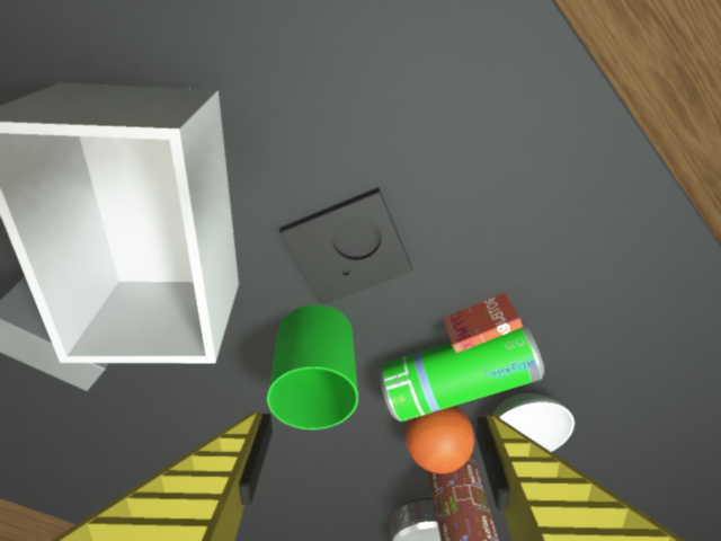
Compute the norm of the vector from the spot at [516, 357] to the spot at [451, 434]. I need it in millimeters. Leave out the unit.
98
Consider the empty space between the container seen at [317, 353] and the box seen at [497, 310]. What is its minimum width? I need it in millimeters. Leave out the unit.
81
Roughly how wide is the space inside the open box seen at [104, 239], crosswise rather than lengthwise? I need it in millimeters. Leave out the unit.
86
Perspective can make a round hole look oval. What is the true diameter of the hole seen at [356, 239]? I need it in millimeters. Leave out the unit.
37
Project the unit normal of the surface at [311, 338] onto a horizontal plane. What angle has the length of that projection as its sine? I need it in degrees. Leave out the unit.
89
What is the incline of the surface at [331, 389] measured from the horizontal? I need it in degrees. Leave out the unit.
89
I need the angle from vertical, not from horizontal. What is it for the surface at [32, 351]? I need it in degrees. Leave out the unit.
90
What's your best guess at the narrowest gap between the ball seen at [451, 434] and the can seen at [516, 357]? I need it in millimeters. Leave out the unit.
12
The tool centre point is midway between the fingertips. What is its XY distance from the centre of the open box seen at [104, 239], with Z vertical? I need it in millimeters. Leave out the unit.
138
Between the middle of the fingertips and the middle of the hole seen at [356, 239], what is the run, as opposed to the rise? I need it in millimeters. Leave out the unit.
69
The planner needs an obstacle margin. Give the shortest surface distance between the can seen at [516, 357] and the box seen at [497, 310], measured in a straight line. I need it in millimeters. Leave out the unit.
6
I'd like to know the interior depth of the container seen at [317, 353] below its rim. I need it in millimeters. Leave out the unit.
71
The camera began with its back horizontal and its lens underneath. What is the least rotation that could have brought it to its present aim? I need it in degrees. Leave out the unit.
33
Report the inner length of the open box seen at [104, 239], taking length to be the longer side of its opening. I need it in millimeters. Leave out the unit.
141
